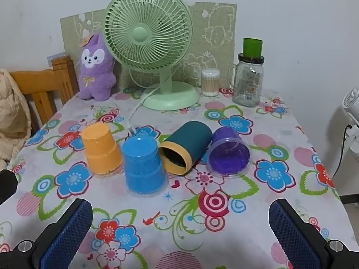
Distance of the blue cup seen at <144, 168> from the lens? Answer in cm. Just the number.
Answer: 30
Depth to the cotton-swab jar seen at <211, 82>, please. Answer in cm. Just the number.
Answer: 60
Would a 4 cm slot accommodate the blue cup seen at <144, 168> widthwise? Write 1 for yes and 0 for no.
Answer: 0
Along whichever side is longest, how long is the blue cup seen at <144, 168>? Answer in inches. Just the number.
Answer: 4
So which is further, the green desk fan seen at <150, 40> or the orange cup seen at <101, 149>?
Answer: green desk fan
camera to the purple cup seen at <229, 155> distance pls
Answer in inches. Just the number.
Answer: 14
